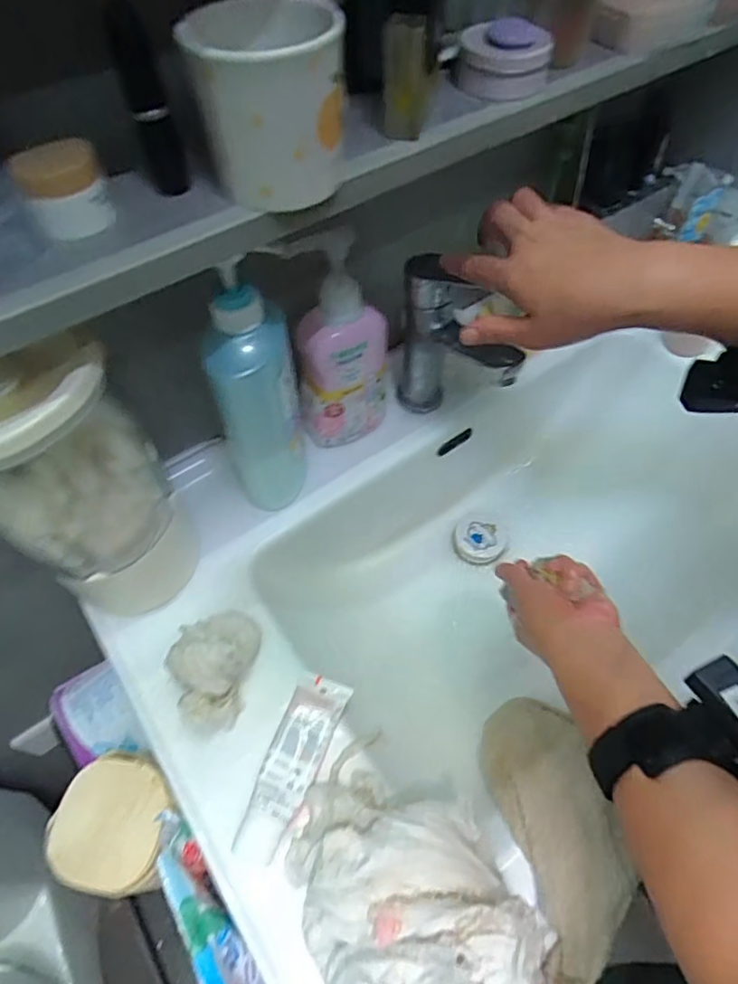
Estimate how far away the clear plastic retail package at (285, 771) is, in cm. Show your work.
Endpoints: (330, 680), (251, 862)
True size ≈ 14.9 cm
Size in pixels = √((330 − 251)² + (862 − 680)²) = 198 px
Focal length ≈ 560 px
Distance = focal length × true size ÷ size in pixels = 560 × 14.9 ÷ 198 = 42.1 cm
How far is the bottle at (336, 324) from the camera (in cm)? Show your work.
Endpoints: (342, 228), (342, 445)
True size ≈ 19.9 cm
Size in pixels = 445 − 228 = 217 px
Distance = focal length × true size ÷ size in pixels = 560 × 19.9 ÷ 217 = 51.4 cm
